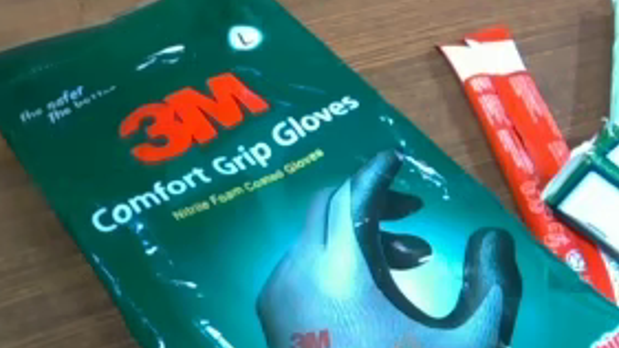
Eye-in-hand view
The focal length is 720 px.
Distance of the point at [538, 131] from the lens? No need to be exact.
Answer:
300 millimeters.
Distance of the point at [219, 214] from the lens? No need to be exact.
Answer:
248 millimeters.
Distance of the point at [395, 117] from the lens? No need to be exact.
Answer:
286 millimeters.
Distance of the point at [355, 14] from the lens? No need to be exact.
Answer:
355 millimeters.
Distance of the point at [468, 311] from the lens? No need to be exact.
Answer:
231 millimeters.
